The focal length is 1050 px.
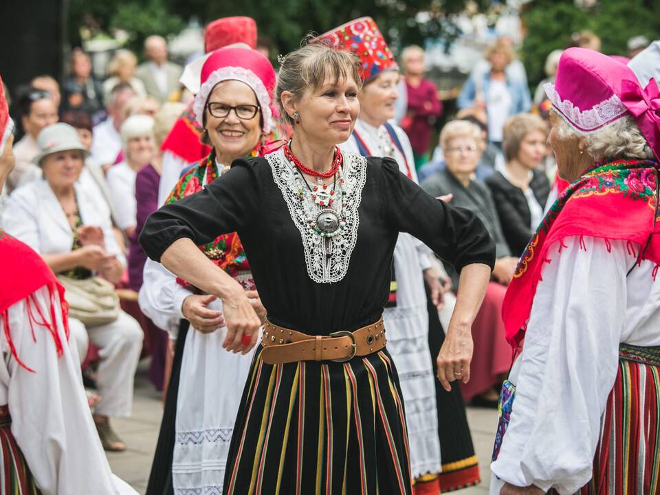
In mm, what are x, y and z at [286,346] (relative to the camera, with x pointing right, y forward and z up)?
(-128, 3093, -290)

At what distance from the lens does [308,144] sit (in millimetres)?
3197

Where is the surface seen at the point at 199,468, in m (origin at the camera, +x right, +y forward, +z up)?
(-0.49, 4.00, -0.84)

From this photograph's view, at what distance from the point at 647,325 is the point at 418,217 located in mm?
744

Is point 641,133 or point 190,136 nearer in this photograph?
point 641,133

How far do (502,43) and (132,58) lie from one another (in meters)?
4.18

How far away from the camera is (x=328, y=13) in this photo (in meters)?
17.4

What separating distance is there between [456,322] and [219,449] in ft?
4.38

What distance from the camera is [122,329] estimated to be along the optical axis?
21.4 ft

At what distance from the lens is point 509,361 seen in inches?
294

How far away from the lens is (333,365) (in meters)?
3.11

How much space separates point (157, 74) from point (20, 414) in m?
9.90

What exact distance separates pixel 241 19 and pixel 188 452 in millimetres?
2506

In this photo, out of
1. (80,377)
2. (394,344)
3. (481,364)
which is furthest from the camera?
(481,364)

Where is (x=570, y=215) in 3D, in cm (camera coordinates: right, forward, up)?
(70, 306, 9)

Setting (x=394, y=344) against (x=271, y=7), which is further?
(x=271, y=7)

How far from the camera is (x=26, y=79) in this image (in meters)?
12.1

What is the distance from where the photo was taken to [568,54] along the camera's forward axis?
3.24 meters

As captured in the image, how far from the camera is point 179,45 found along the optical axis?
71.4 feet

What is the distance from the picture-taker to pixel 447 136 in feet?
24.6

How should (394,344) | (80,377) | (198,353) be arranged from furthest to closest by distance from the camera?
(394,344) > (198,353) > (80,377)

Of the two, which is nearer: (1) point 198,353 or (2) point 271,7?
(1) point 198,353

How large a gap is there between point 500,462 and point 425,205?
2.60 feet
